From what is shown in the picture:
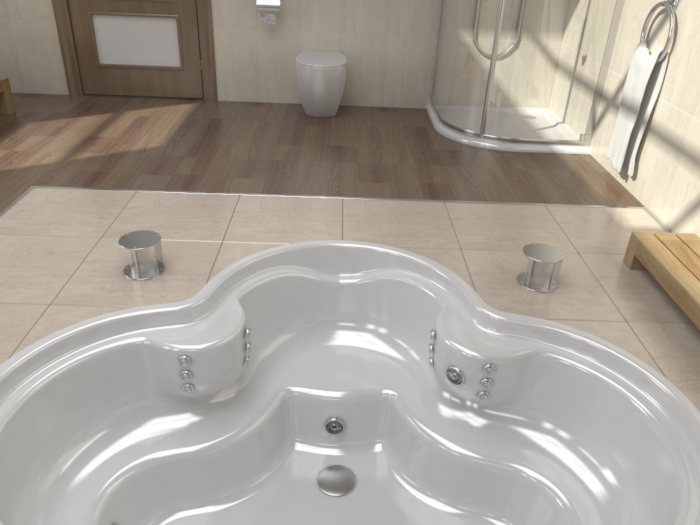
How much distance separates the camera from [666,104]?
285cm

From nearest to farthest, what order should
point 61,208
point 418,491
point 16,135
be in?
point 418,491
point 61,208
point 16,135

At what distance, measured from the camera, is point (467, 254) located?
98.9 inches

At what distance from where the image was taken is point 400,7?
413 cm

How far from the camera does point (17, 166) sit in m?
3.16

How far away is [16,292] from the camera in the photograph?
2132 mm

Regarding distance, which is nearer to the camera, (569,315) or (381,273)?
(569,315)

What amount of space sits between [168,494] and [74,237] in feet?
3.67

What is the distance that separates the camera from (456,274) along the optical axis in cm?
233

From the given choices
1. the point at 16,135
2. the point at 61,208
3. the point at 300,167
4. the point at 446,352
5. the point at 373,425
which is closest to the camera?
the point at 446,352

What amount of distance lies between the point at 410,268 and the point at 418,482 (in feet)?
2.68

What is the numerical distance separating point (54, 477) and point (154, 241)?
842mm

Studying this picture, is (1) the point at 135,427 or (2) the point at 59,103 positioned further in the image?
(2) the point at 59,103

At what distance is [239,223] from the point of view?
268 cm

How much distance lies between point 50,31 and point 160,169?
5.96 feet

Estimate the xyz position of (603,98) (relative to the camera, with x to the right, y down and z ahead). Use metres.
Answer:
(1.48, -0.96, 3.54)

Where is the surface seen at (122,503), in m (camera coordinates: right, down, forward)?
(-0.73, 0.78, 1.96)

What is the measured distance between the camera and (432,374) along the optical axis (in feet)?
7.78

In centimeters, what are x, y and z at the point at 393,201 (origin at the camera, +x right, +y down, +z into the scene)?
(21, -30, 296)

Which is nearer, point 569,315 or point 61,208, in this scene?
point 569,315

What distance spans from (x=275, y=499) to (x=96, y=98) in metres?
3.36

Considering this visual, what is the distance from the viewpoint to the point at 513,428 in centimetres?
216

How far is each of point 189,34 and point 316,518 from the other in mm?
3394
